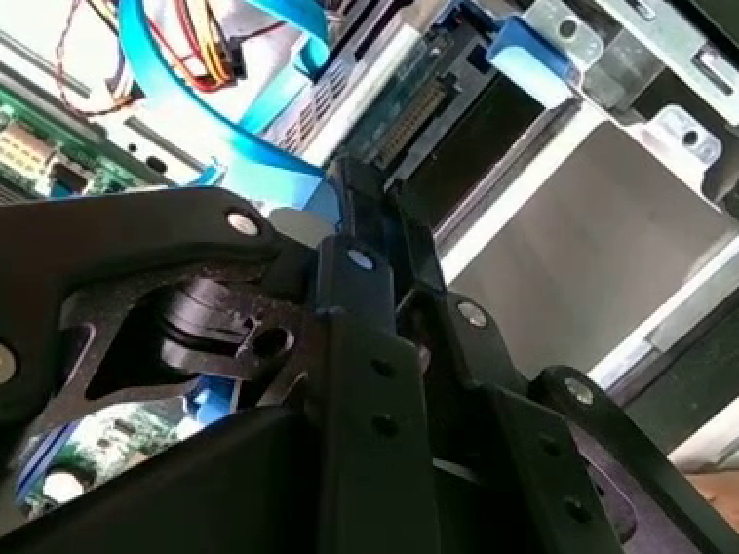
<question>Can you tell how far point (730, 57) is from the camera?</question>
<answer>Maybe 14 cm.</answer>
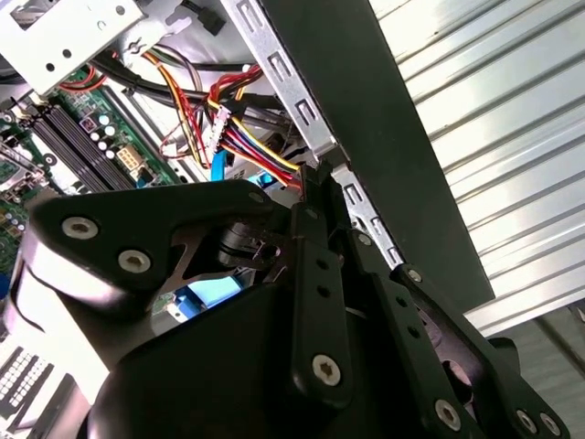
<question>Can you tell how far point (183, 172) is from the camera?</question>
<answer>Maybe 34 cm.</answer>
